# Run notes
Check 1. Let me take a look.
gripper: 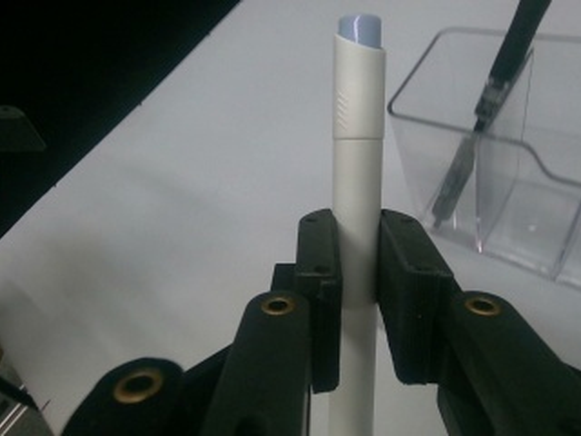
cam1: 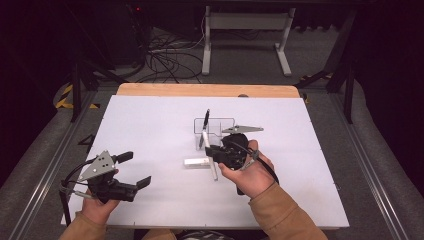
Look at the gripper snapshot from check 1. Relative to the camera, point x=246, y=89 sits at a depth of 401 millimeters.
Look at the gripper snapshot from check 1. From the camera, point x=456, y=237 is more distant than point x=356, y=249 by 142 millimeters.
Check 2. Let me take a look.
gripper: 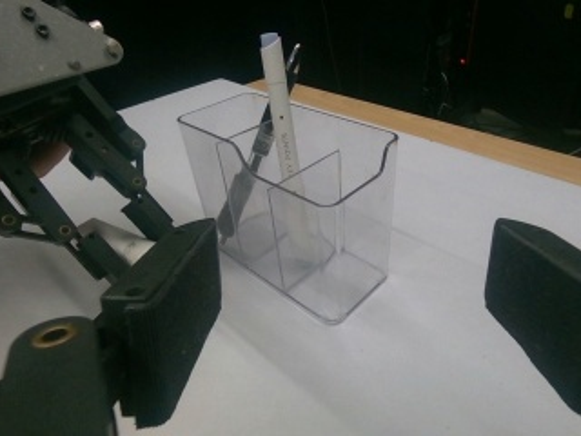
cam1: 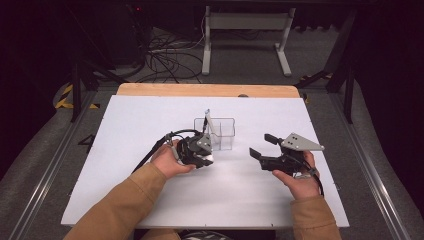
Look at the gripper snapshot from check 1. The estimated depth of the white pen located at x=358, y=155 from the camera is 83 millimeters.
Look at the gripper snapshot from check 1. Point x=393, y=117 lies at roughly 172 millimeters from the camera.
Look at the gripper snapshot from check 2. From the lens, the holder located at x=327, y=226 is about 192 millimeters away.
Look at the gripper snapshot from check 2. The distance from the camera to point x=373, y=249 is 230 millimeters.
